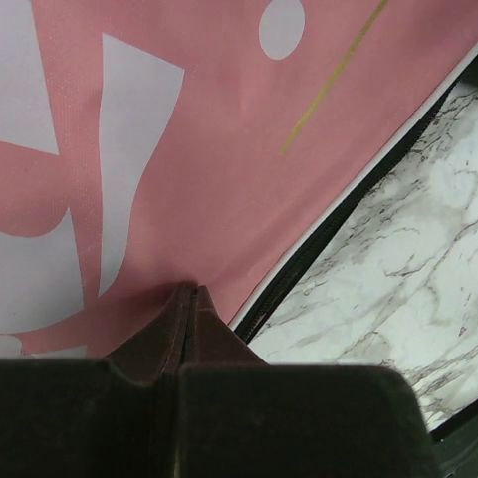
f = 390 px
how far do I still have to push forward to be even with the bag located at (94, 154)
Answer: 1.2 cm
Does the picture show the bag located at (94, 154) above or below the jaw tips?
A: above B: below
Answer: A: above
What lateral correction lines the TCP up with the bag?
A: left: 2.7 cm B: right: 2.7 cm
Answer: A: left: 2.7 cm
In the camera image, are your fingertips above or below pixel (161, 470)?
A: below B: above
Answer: B: above
